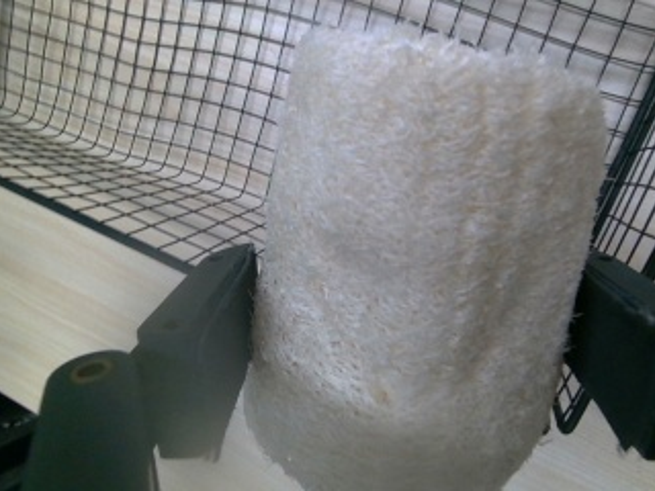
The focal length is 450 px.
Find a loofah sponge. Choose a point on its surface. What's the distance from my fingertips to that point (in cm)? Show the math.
Where the fingertips would meet: pixel (398, 271), depth ≈ 11.2 cm
Loofah sponge: pixel (434, 185), depth ≈ 6.3 cm
Forward = object depth − fingertip depth = 6.3 − 11.2 = -4.9 cm
Right of the fingertips ≈ 0.1 cm
Down from the fingertips ≈ -1.5 cm
Straight-line distance = √(forward² + right² + down²) = √((-4.9)² + 0.1² + (-1.5)²) = 5.1 cm
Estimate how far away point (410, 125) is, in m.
0.062
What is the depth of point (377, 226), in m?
0.067
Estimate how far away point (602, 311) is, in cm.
7.9
